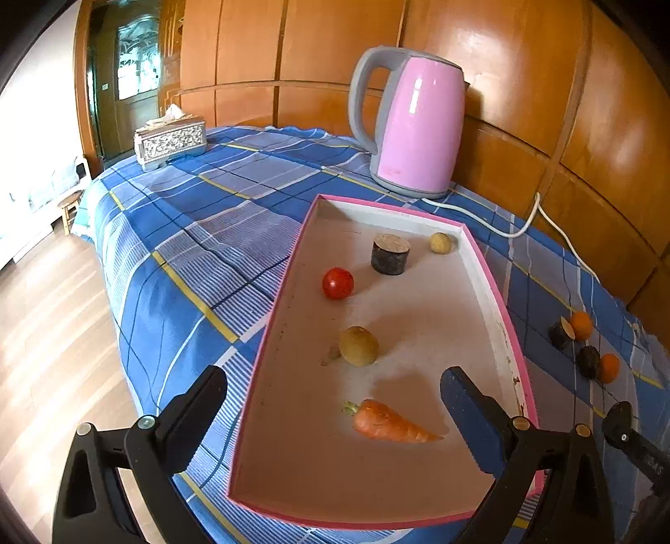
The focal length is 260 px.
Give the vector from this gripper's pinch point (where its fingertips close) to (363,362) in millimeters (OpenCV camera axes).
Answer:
(20, 11, 31)

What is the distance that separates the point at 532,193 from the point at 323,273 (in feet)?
1.571

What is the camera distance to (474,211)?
0.380 m

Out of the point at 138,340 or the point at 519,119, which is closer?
the point at 138,340

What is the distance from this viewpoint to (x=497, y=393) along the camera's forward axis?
15.9cm

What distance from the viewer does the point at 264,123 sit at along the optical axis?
0.684 meters

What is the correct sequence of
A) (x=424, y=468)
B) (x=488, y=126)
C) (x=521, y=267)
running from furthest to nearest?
(x=488, y=126) → (x=521, y=267) → (x=424, y=468)

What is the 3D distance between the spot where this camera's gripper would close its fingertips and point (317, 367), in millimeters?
40

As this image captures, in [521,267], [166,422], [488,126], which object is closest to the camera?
[166,422]

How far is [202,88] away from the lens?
72.2cm

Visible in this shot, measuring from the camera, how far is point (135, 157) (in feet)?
1.584

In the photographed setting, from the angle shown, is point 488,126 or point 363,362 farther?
point 488,126

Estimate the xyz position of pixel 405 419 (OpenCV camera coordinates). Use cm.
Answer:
(4.3, 7.5, 13.2)

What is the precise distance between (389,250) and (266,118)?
73.3 cm

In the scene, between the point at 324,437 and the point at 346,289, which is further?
the point at 346,289

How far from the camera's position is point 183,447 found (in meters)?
0.061

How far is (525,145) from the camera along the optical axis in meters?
0.337

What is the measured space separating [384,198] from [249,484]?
36.8 cm

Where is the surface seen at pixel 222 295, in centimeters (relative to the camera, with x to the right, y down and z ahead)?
(-9.1, 0.3, 19.9)

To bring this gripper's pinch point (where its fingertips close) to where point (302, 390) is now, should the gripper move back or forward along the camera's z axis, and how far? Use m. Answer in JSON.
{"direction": "forward", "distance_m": 0.023}

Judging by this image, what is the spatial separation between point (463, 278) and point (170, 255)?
1.017 feet

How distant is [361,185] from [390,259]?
0.212m

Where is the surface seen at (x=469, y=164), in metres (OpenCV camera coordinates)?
(0.287, -0.266, 0.437)

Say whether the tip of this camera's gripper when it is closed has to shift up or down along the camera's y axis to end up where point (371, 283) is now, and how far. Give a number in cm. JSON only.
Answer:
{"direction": "up", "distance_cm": 4.2}

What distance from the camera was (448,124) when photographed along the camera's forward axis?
0.956 feet

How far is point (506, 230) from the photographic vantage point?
35.9 cm

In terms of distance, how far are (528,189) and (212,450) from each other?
0.626 metres
